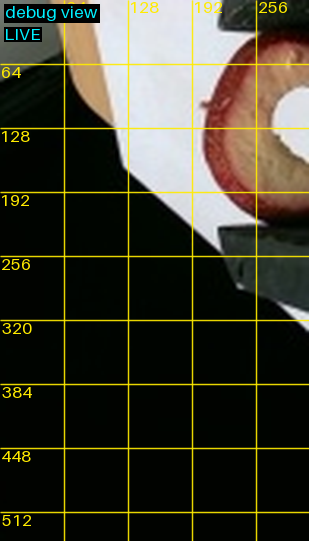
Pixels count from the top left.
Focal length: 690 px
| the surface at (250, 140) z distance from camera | 8.1 centimeters. |
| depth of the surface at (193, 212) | 58.0 centimeters. |
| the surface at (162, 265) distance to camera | 138.0 centimeters. |
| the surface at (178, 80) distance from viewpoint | 43.7 centimeters. |
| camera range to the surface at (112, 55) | 49.9 centimeters. |
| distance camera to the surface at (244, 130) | 8.1 centimeters. |
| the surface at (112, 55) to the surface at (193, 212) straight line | 15.1 centimeters. |
